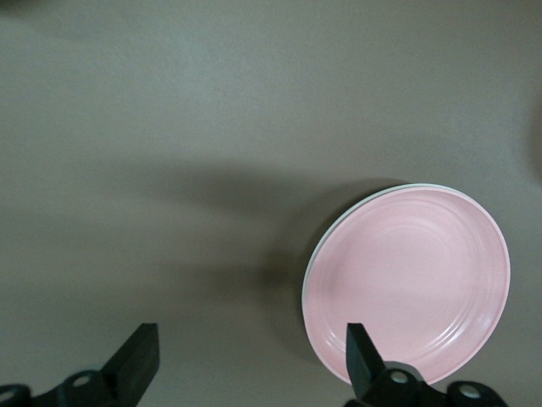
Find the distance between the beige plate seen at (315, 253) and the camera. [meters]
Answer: 0.287 meters
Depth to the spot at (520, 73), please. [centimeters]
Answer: 29.1 centimeters
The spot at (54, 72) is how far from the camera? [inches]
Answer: 9.6 inches
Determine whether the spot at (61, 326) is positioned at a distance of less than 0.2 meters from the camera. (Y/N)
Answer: N
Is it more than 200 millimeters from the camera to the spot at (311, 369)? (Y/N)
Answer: Y
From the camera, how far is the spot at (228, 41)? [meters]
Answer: 0.255 meters
